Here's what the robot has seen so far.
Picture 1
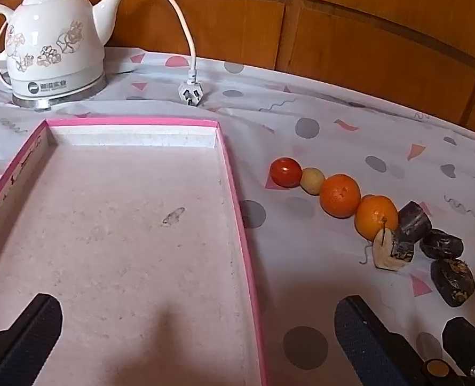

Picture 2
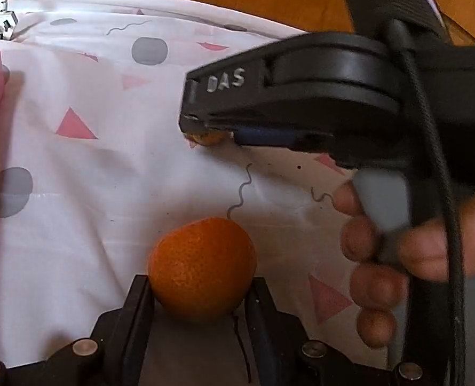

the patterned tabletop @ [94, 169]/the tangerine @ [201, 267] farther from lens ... The patterned tabletop
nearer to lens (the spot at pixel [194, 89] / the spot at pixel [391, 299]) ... The spot at pixel [391, 299]
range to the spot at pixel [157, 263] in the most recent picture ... 4.2 inches
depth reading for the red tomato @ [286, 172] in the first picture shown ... 12.1 inches
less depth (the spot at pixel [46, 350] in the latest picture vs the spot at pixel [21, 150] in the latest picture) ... The spot at pixel [46, 350] in the latest picture
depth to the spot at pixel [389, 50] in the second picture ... 2.9 inches
